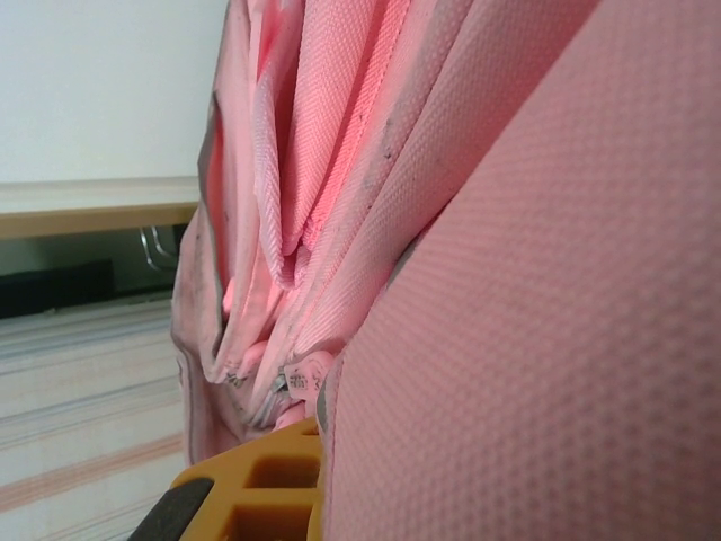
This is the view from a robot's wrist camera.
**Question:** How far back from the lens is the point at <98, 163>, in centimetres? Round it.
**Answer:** 57 centimetres

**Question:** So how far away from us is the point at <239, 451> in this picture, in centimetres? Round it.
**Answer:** 7 centimetres

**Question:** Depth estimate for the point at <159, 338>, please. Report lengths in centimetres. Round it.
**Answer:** 84 centimetres

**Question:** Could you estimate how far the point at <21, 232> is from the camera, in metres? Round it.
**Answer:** 0.62 metres

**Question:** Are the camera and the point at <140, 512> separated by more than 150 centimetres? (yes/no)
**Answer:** no

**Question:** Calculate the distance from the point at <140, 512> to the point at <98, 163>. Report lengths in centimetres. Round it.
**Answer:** 54 centimetres

